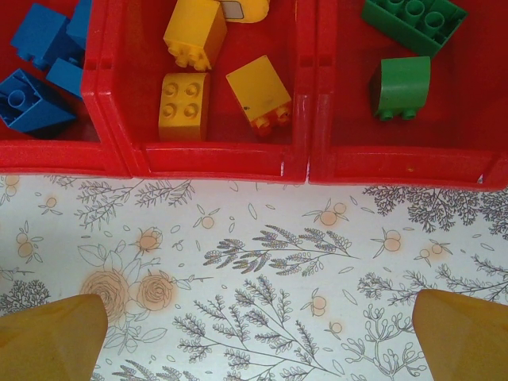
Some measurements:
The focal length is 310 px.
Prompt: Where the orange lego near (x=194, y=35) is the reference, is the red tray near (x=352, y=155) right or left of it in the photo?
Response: Right

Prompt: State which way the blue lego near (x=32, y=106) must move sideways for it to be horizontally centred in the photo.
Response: Right

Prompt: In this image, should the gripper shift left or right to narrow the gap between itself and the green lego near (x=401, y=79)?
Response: Right

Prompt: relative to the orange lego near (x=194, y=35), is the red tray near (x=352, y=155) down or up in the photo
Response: Down

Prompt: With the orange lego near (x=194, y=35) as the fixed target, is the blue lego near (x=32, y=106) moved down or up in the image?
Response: Up

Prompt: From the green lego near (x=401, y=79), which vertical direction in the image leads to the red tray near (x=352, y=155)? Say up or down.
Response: Down

